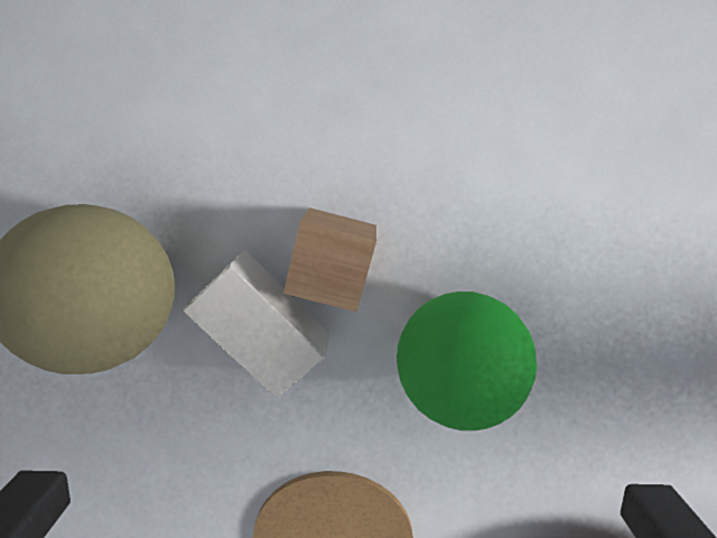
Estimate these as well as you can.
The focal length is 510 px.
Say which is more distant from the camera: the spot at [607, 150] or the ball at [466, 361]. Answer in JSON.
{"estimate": "spot at [607, 150]"}
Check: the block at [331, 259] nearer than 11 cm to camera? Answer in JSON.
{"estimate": false}
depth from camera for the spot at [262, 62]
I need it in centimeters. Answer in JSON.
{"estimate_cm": 21}
